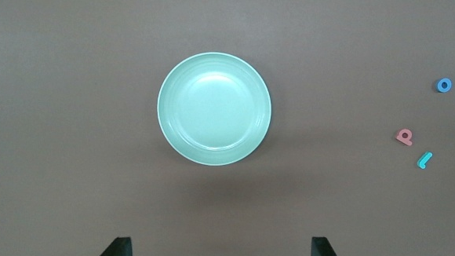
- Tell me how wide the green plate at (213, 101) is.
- I'd put it at 19.6 centimetres.
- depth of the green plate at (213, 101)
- The depth is 54.5 centimetres.
